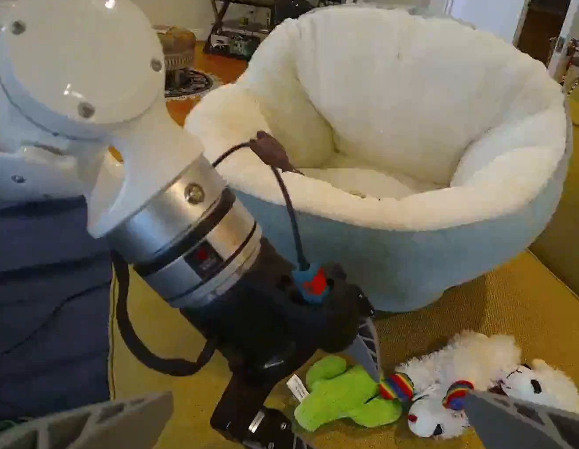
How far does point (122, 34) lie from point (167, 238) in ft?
0.33

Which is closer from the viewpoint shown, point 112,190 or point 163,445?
point 112,190

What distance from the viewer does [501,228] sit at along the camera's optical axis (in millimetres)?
397

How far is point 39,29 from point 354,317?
206mm

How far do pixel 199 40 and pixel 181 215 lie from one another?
509.4 centimetres

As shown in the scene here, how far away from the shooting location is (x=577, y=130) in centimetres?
75.3

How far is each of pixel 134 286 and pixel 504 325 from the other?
1.647 ft

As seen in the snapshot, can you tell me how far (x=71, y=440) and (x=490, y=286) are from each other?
613mm

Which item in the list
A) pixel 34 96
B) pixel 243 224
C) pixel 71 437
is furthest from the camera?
pixel 243 224

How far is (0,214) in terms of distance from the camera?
5.954 feet

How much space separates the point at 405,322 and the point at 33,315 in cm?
131.3

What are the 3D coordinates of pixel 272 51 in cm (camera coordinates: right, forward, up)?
(-2.6, 65.1, 25.8)

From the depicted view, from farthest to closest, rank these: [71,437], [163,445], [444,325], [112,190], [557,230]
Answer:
[557,230] → [444,325] → [163,445] → [112,190] → [71,437]

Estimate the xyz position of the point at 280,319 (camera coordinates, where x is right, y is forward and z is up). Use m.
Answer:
(-0.006, 0.244, -0.054)

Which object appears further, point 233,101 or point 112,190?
point 233,101

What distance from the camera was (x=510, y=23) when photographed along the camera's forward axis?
134.51 inches

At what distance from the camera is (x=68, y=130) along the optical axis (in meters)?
0.19

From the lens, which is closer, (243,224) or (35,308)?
(243,224)

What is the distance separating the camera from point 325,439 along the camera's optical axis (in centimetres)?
39.1

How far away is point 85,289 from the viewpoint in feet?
4.86

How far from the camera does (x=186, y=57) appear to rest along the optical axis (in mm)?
3455

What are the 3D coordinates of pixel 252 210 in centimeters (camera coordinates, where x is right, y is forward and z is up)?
(-3.7, 42.5, 1.5)

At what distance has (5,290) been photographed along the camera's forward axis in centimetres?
144.0
